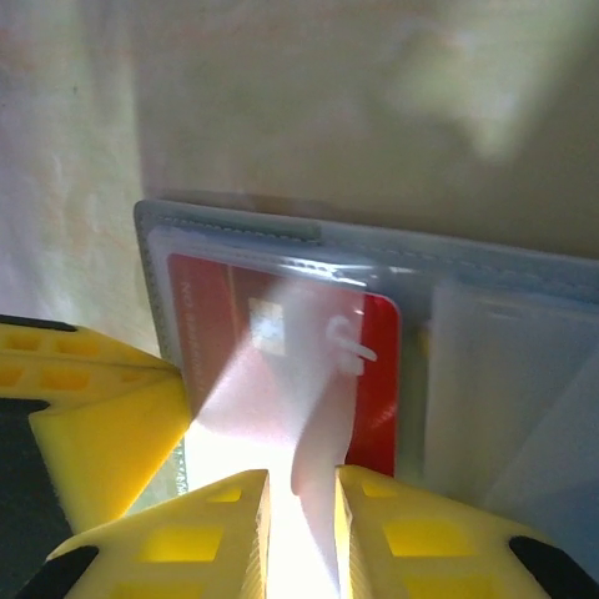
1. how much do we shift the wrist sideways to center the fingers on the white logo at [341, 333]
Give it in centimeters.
0.6 right
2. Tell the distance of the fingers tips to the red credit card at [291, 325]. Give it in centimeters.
3.2
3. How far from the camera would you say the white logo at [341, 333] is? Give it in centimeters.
8.2
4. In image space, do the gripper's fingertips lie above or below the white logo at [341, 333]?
below
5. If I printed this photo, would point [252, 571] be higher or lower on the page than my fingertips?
lower
